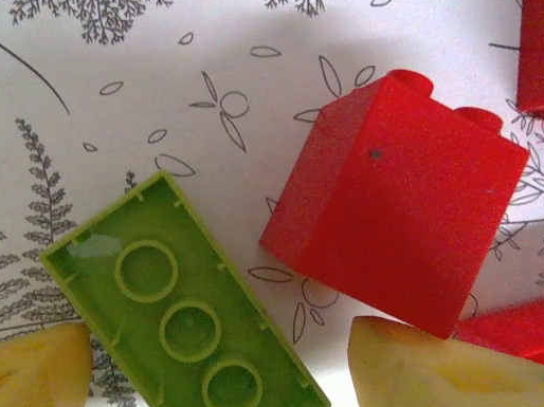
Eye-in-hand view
Operator: Before the grasp: does the red lego near (394, 205) fit within a 1 inch grip aperture? Return a boolean.
Robot: false
Operator: Say how far the upturned green lego near (188, 332) is from the red lego near (394, 205). Roughly is fine. Say it as you would aloud.
Robot: two inches
